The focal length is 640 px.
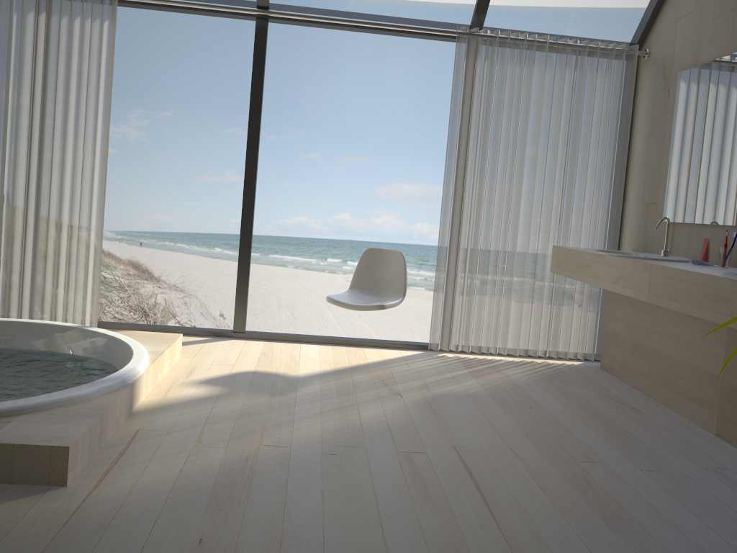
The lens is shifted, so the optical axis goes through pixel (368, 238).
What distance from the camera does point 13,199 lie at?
3.85 metres

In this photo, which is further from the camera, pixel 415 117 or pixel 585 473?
pixel 415 117

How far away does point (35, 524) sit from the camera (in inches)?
67.4

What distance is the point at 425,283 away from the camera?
47.3ft

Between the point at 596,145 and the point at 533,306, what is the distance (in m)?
1.13

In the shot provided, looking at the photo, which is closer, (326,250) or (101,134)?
(101,134)

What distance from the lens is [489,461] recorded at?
2415mm

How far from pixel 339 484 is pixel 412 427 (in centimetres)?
68

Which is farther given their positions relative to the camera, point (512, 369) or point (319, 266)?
point (319, 266)

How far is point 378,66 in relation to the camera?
14.2 meters

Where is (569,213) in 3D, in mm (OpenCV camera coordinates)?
(1308, -161, 4143)

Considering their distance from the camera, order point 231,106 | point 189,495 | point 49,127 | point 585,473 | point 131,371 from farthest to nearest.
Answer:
1. point 231,106
2. point 49,127
3. point 131,371
4. point 585,473
5. point 189,495

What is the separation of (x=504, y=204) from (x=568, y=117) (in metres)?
0.69

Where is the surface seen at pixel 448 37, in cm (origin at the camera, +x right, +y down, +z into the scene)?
(52, -130, 412)

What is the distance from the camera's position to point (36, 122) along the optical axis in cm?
386

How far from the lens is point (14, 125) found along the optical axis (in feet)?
12.7

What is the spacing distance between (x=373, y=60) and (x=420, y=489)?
13.0m

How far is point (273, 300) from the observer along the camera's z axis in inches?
566

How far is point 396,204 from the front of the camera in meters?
14.4

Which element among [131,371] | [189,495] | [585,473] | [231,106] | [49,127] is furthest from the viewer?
[231,106]

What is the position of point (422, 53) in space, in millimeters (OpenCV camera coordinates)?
(1195, -4112, 14196)

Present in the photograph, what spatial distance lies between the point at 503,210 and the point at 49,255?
2857 millimetres

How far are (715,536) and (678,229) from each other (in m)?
2.03
